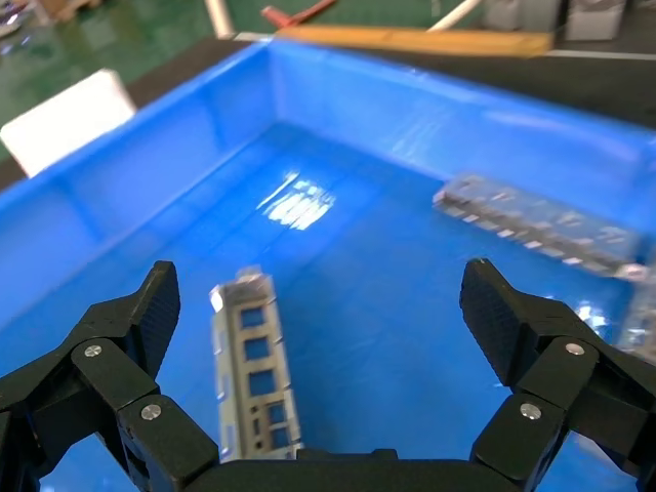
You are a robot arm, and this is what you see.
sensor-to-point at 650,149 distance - 26.3 centimetres.
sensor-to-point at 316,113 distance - 39.9 centimetres.
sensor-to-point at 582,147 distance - 28.4 centimetres.
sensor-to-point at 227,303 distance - 25.4 centimetres.
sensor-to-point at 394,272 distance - 29.1 centimetres.
